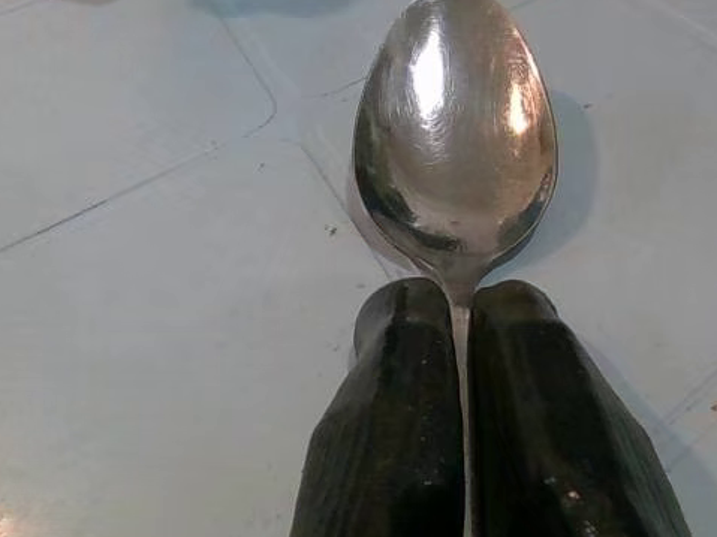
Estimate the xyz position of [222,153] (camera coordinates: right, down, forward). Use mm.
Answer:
(-31, -27, 143)

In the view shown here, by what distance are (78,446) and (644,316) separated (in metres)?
0.099

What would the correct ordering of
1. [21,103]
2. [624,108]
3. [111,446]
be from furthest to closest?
[21,103] → [624,108] → [111,446]

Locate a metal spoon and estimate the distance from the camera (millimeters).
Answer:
(454, 133), 119 millimeters

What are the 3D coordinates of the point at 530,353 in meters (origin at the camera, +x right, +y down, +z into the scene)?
(0.021, 0.011, 0.074)

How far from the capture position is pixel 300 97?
15.2cm

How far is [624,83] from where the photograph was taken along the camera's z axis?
14.3 cm

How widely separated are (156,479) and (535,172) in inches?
3.44

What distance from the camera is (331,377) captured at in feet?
0.342

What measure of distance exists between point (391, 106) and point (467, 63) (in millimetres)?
18

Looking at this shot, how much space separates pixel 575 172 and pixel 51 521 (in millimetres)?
113

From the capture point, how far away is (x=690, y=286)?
0.108 metres

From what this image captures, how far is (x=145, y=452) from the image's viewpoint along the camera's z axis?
10.1 centimetres

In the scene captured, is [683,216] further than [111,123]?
No

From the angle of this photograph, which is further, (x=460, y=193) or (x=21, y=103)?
(x=21, y=103)

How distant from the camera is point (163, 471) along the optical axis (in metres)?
0.099

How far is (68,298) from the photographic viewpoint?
0.122 m

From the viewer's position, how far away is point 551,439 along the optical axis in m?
0.061
